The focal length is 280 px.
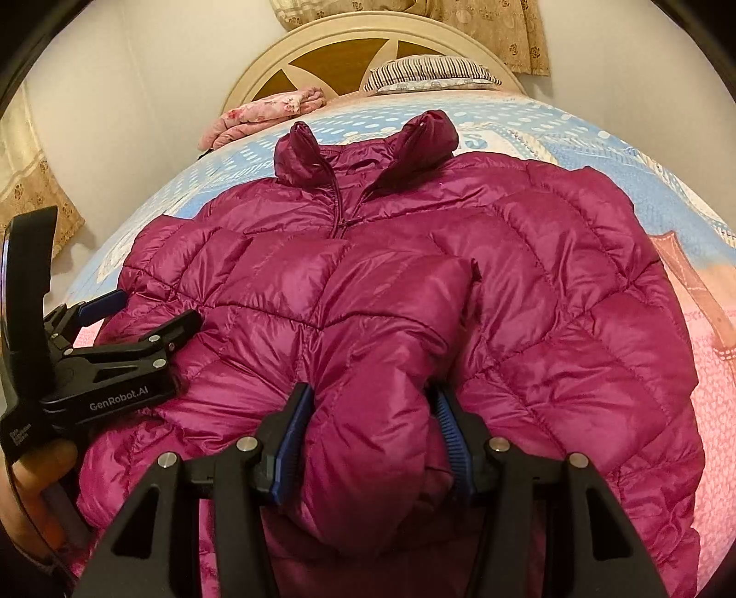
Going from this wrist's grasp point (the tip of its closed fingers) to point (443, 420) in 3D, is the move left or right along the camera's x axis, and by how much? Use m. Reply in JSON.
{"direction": "right", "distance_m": 0.024}

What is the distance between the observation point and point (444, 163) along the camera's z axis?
221 millimetres

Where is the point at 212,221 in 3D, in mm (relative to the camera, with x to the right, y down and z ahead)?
(-156, -93, 233)

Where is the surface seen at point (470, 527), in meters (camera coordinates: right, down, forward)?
(0.034, 0.073, 0.073)

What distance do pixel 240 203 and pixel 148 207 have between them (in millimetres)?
726

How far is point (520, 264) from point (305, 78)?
1.720m

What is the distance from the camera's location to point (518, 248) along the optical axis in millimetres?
131

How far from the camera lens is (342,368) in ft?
0.355

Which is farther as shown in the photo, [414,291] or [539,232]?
[539,232]

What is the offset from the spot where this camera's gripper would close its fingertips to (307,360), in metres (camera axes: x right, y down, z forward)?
(-0.030, -0.016, -0.006)

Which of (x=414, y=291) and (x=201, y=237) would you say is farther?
(x=201, y=237)

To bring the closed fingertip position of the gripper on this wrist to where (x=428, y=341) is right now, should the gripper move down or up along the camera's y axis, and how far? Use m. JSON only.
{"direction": "up", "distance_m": 0.027}

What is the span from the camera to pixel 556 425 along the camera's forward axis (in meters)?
0.084

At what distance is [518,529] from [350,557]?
2.51 inches

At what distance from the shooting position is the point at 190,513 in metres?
0.052

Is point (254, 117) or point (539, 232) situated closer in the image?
point (539, 232)

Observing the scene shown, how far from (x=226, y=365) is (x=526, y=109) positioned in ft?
2.738

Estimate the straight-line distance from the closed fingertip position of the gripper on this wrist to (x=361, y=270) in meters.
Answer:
0.059

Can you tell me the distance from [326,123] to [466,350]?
75.9 cm

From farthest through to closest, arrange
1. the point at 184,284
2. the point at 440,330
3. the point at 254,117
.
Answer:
the point at 254,117
the point at 184,284
the point at 440,330

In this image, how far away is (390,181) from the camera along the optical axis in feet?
0.689

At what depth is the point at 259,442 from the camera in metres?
0.073

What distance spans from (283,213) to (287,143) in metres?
0.088

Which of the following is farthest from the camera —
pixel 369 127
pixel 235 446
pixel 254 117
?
pixel 254 117

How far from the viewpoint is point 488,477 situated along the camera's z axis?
0.062 m

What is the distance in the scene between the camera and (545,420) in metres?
0.088

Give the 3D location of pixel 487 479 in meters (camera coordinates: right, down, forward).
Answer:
(0.031, 0.044, 0.062)
